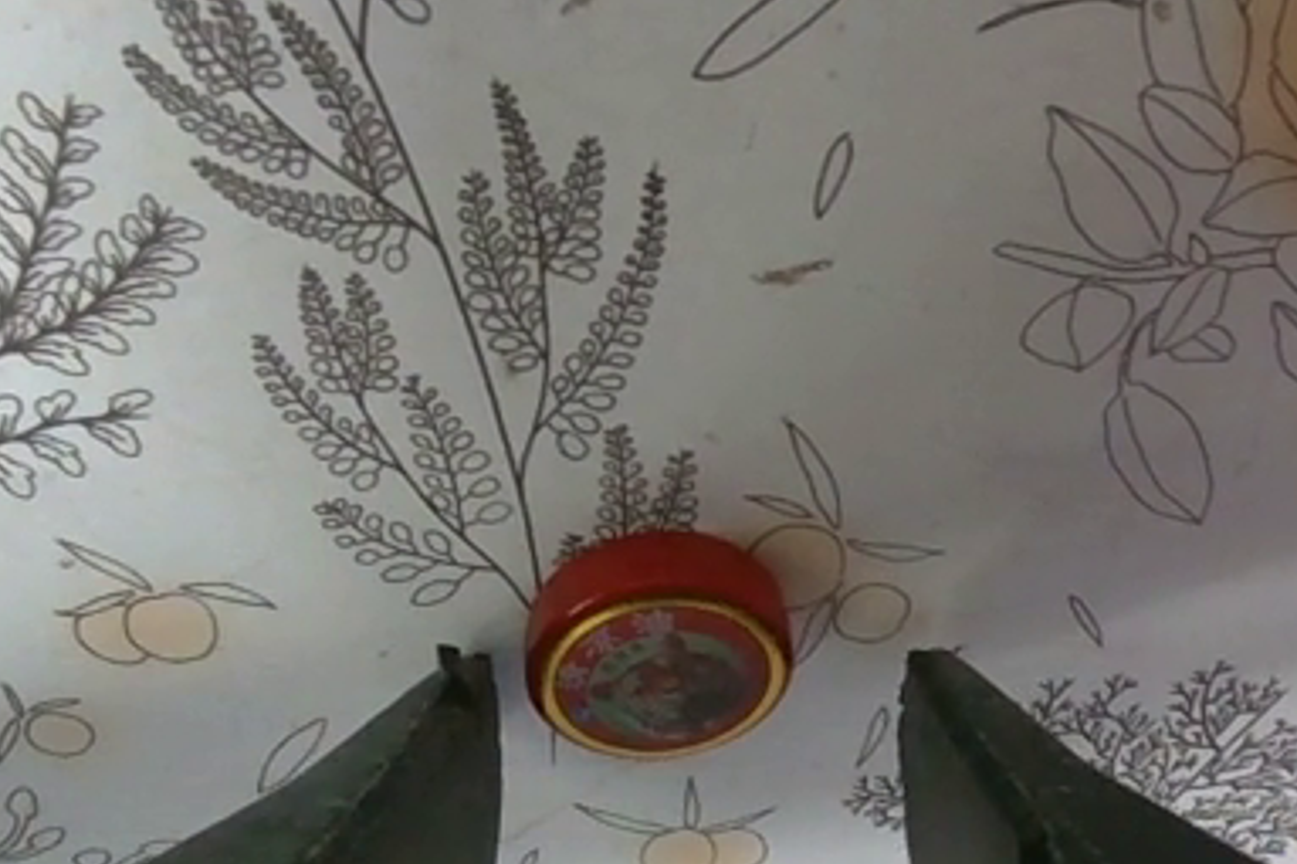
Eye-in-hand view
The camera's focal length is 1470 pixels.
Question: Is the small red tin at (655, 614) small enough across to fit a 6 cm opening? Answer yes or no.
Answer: yes

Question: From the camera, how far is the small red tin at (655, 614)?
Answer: Its depth is about 13.5 cm.

